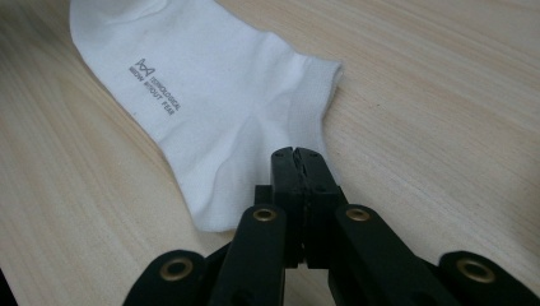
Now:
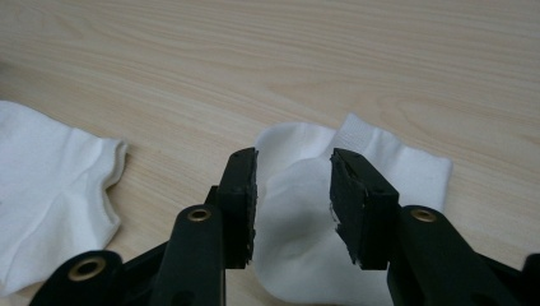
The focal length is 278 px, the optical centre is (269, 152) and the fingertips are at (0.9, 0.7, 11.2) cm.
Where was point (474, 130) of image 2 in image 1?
out of view
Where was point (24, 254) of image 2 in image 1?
[227, 186]
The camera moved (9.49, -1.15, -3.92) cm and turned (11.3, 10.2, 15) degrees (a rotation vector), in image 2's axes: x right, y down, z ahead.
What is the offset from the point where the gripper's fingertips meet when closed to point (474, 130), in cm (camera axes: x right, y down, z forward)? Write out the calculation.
Same point in image 1: out of view, so can't triangulate
Depth ≈ 16.3 cm
Right of the camera ≈ 12.2 cm
Down from the camera ≈ -1.3 cm
From the fingertips = (right, down, depth) - fingertips = (12.2, -1.3, 16.3) - (0.9, 0.7, 11.2) = (11.3, -2.0, 5.1) cm
Would closing now pinch that exact spot? no
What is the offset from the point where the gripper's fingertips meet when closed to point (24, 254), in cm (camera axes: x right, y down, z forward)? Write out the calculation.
Same point in image 1: (227, 186)
Lens distortion: small
With the camera's turn undone = (227, 186) rotated by (-11.3, -10.2, -15) degrees = (190, 264)
Disparity in x = 190 - 24 = 166 px
Pixels from centre = 190 - 269 = -79 px
Depth = (focal length · move right - pixels from centre · move ahead) / disparity = (278 · 9.49 - (-79) · (-3.92)) / 166 = (2638.22 - 309.68) / 166 = 2328.54 / 166 = 14.0 cm
Right of the camera = (x - centre x) · depth / focal length = (24 - 269) · 14.0 / 278 = -12.3 cm
Down from the camera = (y - centre y) · depth / focal length = (254 - 152) · 14.0 / 278 = 5.1 cm
From the fingertips = (right, down, depth) - fingertips = (-12.3, 5.1, 14.0) - (0.9, 0.7, 11.2) = (-13.2, 4.4, 2.8) cm
Would closing now pinch that exact spot? no
